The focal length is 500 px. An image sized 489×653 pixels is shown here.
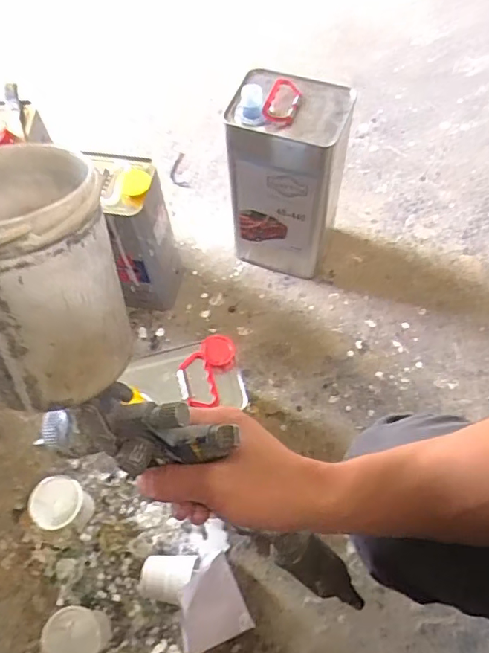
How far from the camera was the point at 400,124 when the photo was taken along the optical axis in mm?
1064

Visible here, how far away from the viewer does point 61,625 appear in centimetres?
62.2

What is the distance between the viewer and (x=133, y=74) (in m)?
1.02

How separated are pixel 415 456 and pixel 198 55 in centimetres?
87.9

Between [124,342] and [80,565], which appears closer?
[124,342]

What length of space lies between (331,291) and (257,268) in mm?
140

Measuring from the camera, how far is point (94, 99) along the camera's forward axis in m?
1.14

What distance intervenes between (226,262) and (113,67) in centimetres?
46.4

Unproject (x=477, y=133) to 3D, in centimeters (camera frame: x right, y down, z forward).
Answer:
(49.2, -40.7, 106.2)

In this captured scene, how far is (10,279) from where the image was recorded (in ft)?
0.71

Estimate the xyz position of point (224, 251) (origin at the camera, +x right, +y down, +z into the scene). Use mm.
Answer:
(-37, -142, 956)

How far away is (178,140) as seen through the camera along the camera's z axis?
1.06 metres

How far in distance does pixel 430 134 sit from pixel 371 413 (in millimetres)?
624

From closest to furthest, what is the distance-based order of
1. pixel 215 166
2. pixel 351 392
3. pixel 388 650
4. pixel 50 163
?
pixel 50 163 → pixel 388 650 → pixel 351 392 → pixel 215 166

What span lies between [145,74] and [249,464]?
3.106 ft

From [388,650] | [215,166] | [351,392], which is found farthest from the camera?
[215,166]

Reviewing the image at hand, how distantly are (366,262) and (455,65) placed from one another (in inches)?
23.16

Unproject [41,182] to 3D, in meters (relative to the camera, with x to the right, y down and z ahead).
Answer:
(-0.110, -0.078, 0.273)

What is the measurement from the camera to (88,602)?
68.2cm

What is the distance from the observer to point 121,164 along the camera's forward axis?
27.77 inches

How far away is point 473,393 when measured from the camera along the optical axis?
0.80 metres

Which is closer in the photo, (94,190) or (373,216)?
(94,190)

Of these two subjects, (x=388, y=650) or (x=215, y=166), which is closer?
(x=388, y=650)
